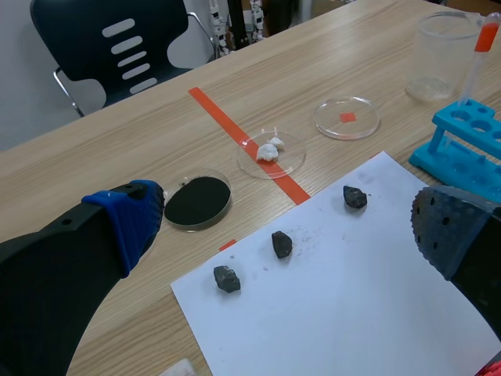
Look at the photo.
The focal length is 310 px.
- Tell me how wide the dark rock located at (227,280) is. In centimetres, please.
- I'd put it at 2.0 cm.
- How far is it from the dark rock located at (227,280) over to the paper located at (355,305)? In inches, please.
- It's about 4.7 in.
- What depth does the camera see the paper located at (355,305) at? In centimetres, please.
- I'd estimate 27.6 cm.
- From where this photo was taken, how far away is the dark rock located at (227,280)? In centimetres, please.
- The camera is 28.7 cm from the dark rock located at (227,280).
